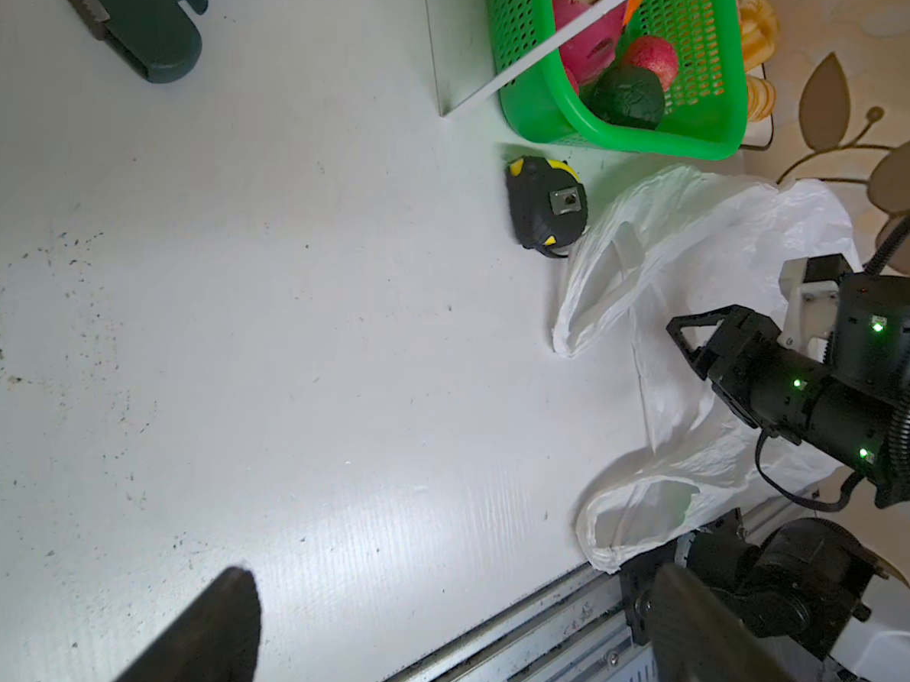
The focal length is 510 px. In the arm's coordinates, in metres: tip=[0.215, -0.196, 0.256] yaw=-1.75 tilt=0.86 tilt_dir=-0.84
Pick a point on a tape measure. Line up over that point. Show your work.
Tape measure: at (548, 196)
Spot straight below the gripper: (203, 470)
Offset right in the picture ≈ 0.237 m
Offset up in the picture ≈ 0.190 m
Picture right, in the arm's axes = (cos(yaw), sin(yaw)) = (cos(-1.75), sin(-1.75)) = (-0.178, -0.984)
Picture up, in the arm's axes = (-sin(yaw), cos(yaw)) = (0.984, -0.178)
Move = offset right · picture right + offset up · picture up = 0.237 · (-0.178, -0.984) + 0.190 · (0.984, -0.178) = (0.145, -0.267) m
New position = tip + move = (0.215, -0.196) + (0.145, -0.267) = (0.360, -0.463) m
Distance to move = √(0.145² + (-0.267)²) = 0.304 m
Lined up before the move (within 0.02 m)? 0.304 ≥ 0.02, so no
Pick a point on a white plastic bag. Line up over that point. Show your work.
White plastic bag: at (660, 240)
Spot straight below the gripper: (203, 470)
Offset right in the picture ≈ 0.361 m
Offset up in the picture ≈ 0.171 m
Picture right, in the arm's axes = (cos(yaw), sin(yaw)) = (cos(-1.75), sin(-1.75)) = (-0.178, -0.984)
Picture up, in the arm's axes = (-sin(yaw), cos(yaw)) = (0.984, -0.178)
Move = offset right · picture right + offset up · picture up = 0.361 · (-0.178, -0.984) + 0.171 · (0.984, -0.178) = (0.104, -0.386) m
New position = tip + move = (0.215, -0.196) + (0.104, -0.386) = (0.319, -0.582) m
Distance to move = √(0.104² + (-0.386)²) = 0.400 m
Lined up before the move (within 0.02 m)? 0.400 ≥ 0.02, so no
